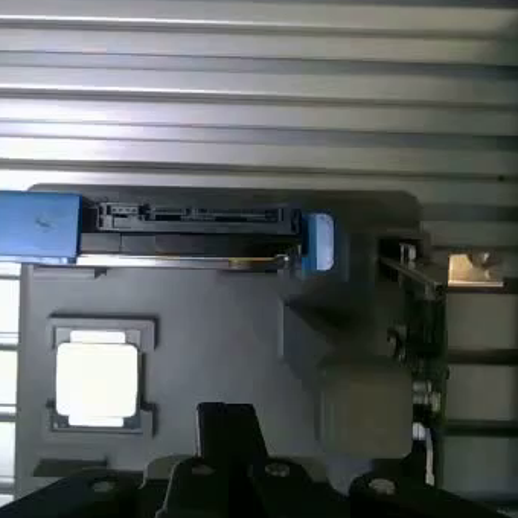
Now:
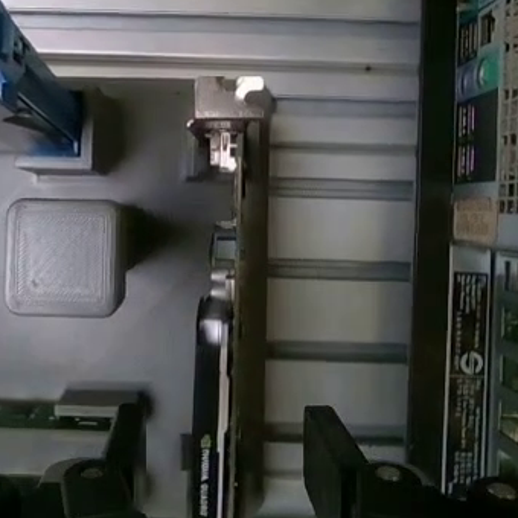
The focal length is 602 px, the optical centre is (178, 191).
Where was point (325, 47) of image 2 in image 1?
[464, 161]
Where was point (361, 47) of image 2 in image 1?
[496, 161]
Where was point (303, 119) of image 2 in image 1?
[446, 224]
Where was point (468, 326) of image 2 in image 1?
out of view
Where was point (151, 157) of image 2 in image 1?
hidden
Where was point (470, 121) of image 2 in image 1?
out of view
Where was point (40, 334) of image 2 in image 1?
hidden
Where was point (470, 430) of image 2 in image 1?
out of view
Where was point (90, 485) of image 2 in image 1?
on the gripper
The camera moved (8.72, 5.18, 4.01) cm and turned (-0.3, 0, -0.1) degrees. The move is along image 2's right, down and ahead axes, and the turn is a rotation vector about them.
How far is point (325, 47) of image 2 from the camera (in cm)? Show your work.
Same point in image 1: (464, 161)
Lens distortion: small
With the camera's turn undone = (464, 161) rotated by (0.3, 0, 0.1) degrees = (464, 158)
Shift in x = 464 - 325 = 139 px
Pixels from centre = 464 - 178 = 286 px
Depth = (focal length * move right - pixels from centre * move ahead) / shift = (602 * 8.72 - 286 * 4.01) / 139 = (5249.44 - 1146.86) / 139 = 4102.58 / 139 = 29.5 cm
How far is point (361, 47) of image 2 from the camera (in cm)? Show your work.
Same point in image 1: (496, 161)
Lens distortion: small
With the camera's turn undone = (496, 161) rotated by (0.3, 0, 0.1) degrees = (496, 158)
Shift in x = 496 - 361 = 135 px
Pixels from centre = 496 - 178 = 318 px
Depth = (focal length * move right - pixels from centre * move ahead) / shift = (602 * 8.72 - 318 * 4.01) / 135 = (5249.44 - 1275.18) / 135 = 3974.26 / 135 = 29.4 cm
